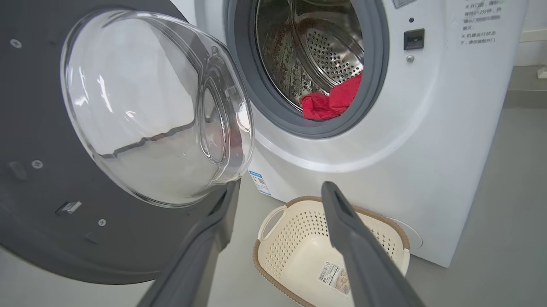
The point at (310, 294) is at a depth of 517 millimetres.
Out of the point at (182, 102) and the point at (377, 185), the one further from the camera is the point at (377, 185).
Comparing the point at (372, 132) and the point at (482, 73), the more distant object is the point at (372, 132).
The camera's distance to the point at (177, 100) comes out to 279 millimetres.
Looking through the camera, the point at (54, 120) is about 186 millimetres away.
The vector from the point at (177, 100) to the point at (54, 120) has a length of 128 millimetres.
